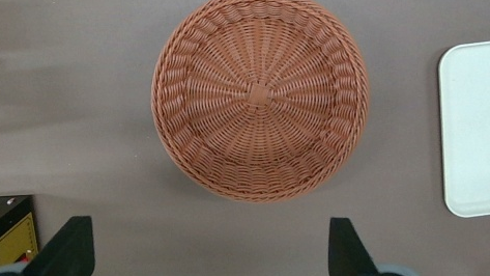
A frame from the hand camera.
* **fingertip-to-basket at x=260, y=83 distance:** 16.9 inches
